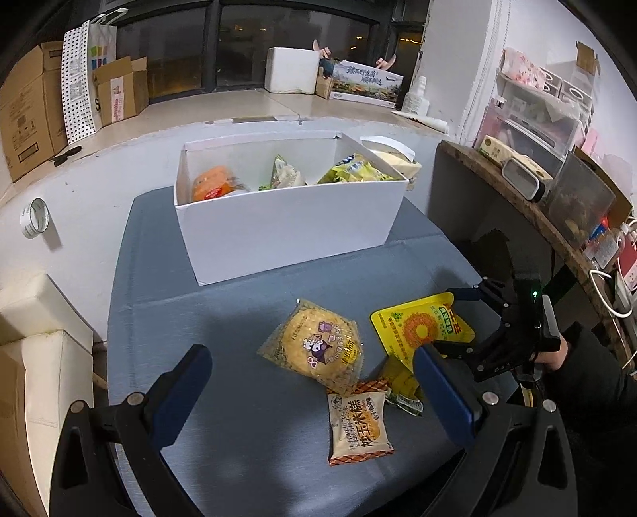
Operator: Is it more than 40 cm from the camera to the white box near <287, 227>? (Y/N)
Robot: N
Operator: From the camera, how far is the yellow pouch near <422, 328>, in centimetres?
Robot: It's 26.6 cm away.
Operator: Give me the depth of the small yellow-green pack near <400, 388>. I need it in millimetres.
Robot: Approximately 203 mm.
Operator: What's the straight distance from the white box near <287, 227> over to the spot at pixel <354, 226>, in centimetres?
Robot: Just about 9.6 cm.
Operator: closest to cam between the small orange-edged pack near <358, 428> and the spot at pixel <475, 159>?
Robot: The small orange-edged pack near <358, 428> is closer.
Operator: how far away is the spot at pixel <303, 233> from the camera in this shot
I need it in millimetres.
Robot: It's 287 mm away.
